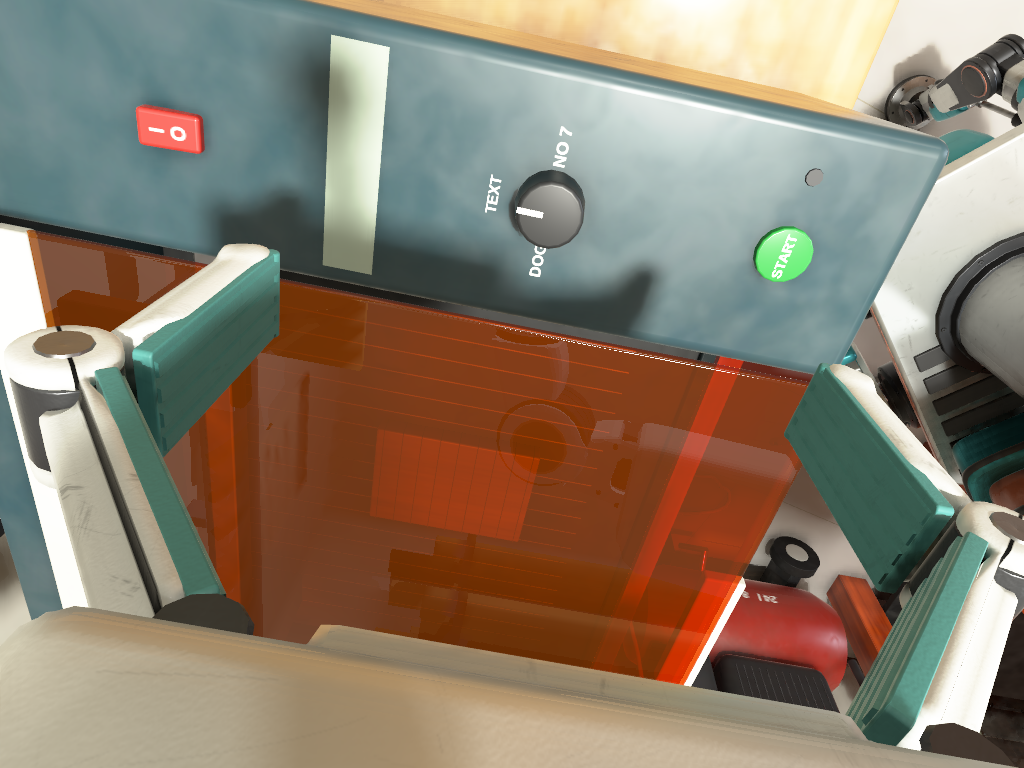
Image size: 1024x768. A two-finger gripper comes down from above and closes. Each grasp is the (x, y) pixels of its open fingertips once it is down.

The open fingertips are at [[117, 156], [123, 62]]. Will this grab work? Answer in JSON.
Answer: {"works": false, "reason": "misses"}

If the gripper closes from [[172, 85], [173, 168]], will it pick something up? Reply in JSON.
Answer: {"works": true}

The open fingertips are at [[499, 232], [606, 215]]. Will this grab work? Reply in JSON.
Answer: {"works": true}

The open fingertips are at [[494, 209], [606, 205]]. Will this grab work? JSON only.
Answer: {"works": true}

